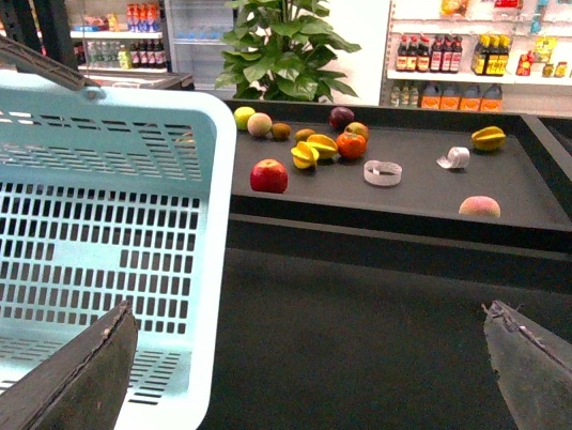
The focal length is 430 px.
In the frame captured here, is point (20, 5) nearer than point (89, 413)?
No

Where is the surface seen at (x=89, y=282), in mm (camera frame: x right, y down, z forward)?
(-245, 85, 518)

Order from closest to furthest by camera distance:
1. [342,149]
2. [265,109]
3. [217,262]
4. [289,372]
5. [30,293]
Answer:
[217,262]
[30,293]
[289,372]
[342,149]
[265,109]

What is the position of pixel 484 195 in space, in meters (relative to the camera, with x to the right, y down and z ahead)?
(0.503, -0.050, 1.099)

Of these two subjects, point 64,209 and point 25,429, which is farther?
point 64,209

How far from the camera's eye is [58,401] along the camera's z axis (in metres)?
0.067

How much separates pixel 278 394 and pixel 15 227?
403mm

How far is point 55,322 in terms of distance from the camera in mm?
515

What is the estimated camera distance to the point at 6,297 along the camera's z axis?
1.655 ft

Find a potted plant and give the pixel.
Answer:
[288,40]

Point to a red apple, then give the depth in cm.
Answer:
(268, 175), 109.5 cm

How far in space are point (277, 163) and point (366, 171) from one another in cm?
25.1

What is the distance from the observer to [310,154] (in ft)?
4.125

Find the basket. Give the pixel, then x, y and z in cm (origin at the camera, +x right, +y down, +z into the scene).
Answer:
(63,221), at (-27.8, 0.9, 51.8)

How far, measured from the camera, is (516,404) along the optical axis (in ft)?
0.296

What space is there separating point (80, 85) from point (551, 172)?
46.11 inches

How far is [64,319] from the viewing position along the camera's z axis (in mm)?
504

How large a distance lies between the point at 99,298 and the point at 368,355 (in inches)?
15.01

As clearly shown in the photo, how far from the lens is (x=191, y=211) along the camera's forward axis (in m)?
0.529

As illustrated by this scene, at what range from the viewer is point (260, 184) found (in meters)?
1.104
